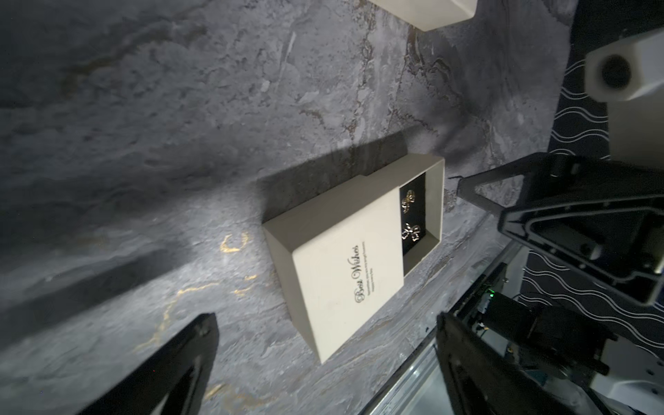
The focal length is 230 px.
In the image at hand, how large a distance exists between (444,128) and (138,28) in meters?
0.23

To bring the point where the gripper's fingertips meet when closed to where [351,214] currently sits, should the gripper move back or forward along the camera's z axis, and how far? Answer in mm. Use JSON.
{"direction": "forward", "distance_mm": 28}

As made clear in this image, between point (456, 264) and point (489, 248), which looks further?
point (489, 248)

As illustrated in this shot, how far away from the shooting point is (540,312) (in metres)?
0.37

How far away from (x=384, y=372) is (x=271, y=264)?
22.5cm

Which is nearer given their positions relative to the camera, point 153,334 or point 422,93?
point 153,334

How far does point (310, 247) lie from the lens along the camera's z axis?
0.363 ft

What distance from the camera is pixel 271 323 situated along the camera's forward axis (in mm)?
155

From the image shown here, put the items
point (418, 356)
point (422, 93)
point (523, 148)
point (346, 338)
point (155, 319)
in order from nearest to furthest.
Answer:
point (155, 319) → point (346, 338) → point (422, 93) → point (418, 356) → point (523, 148)

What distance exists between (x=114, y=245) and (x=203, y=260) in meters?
0.04

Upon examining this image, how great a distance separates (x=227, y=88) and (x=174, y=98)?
22mm

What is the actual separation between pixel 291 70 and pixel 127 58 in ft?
0.22

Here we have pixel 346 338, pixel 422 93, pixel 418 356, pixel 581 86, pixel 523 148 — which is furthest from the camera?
pixel 581 86

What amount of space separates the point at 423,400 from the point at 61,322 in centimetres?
45.2

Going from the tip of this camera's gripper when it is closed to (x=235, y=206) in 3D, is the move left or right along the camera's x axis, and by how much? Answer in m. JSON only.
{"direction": "left", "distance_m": 0.048}

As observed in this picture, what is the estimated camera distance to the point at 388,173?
0.17 m

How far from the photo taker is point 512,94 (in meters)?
0.30

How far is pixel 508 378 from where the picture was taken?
0.06 m

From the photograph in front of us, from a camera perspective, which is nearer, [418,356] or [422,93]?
[422,93]

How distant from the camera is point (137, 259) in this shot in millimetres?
102

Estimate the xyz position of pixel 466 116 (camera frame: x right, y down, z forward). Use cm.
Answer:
(14.7, -7.9, 24.5)

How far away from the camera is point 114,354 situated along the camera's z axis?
0.10 meters

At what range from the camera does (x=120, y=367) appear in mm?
108

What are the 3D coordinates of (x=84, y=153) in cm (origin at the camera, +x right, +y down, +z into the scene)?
(-8.8, -1.5, 8.4)

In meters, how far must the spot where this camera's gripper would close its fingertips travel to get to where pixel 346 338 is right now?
0.06

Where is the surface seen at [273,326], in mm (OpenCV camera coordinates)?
(-36, 82, 156)

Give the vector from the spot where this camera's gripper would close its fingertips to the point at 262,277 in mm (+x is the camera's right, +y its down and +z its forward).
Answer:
(-40, -4, 47)
